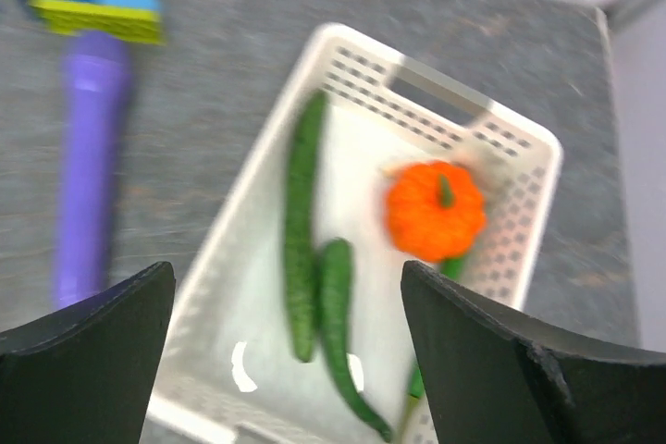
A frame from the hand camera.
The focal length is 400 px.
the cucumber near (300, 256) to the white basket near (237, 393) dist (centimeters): 12
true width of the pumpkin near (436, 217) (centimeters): 8
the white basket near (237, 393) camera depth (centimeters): 31
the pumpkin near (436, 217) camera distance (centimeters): 31
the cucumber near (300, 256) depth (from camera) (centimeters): 31
